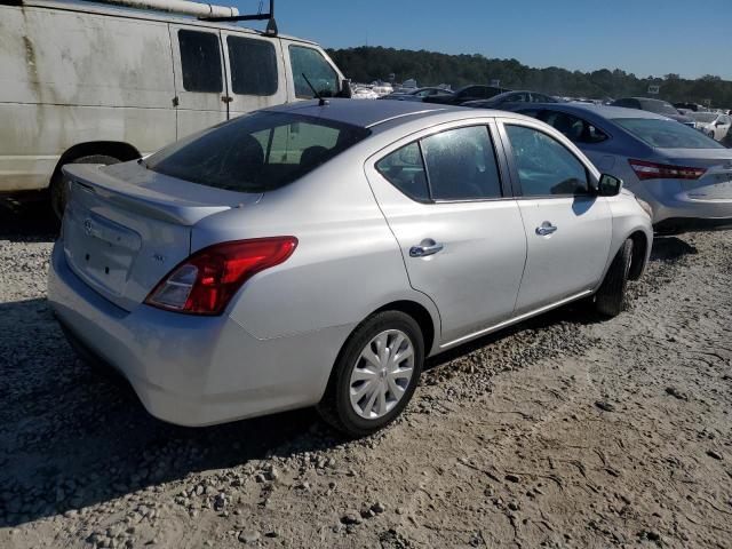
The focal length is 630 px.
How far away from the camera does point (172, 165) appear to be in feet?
10.6

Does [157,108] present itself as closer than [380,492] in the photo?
No

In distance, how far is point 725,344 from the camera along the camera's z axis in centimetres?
455

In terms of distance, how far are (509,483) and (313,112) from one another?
2163mm

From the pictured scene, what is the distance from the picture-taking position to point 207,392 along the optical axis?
241 centimetres

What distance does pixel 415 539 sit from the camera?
7.88ft

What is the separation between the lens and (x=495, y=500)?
266 centimetres

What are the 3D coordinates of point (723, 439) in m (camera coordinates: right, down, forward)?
(1.86, 0.86, 3.26)

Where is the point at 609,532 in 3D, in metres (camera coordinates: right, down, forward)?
(0.98, 1.04, 2.53)

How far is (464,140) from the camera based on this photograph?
11.4 feet

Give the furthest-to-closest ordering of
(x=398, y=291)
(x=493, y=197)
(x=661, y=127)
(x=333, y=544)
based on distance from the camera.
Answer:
(x=661, y=127) → (x=493, y=197) → (x=398, y=291) → (x=333, y=544)

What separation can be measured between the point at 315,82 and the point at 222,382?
5879mm

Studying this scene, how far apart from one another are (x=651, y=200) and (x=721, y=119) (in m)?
22.9

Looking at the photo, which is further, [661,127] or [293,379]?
[661,127]

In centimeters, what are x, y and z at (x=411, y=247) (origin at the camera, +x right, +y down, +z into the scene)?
(21, -13, 293)

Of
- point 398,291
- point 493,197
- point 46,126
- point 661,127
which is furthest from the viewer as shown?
point 661,127

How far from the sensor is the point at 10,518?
238 centimetres

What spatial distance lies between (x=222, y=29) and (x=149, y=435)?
506 centimetres

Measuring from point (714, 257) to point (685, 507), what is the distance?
5.31 m

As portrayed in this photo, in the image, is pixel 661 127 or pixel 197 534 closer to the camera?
pixel 197 534

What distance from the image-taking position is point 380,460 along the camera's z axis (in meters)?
2.88

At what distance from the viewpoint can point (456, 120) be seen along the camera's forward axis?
11.3 ft

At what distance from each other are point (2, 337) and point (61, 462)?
1441mm
